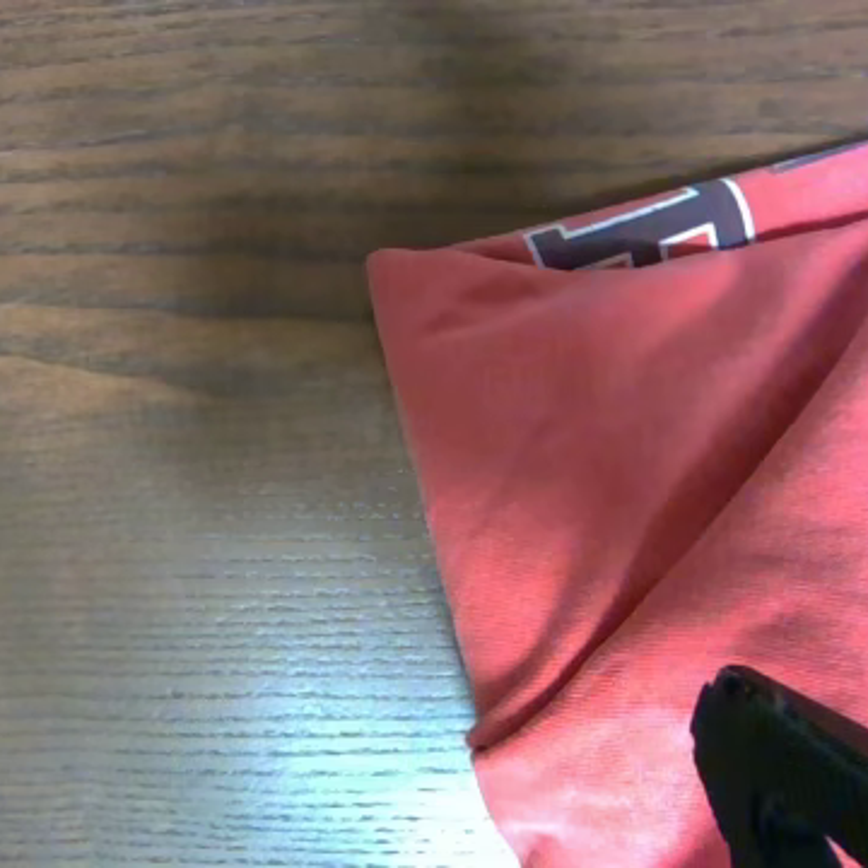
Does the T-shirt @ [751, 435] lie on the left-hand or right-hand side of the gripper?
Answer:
right
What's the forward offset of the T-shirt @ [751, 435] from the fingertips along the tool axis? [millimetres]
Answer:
96 millimetres
